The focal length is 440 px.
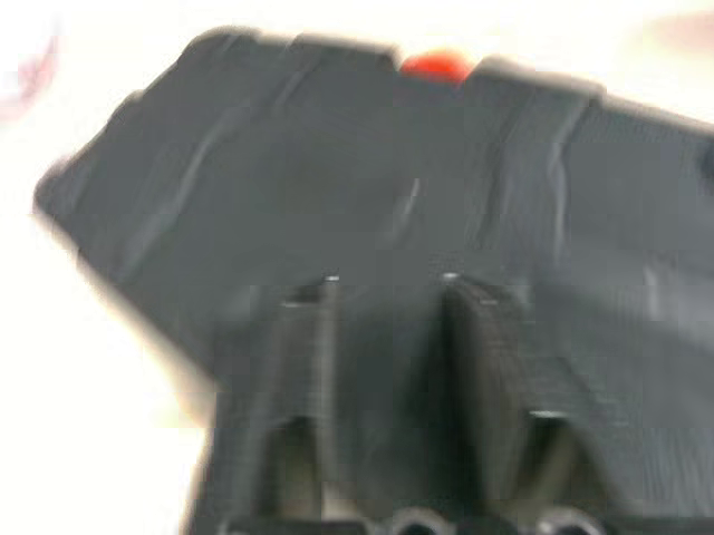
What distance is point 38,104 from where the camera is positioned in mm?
275

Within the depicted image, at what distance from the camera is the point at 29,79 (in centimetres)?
29.7

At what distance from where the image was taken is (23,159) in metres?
0.24
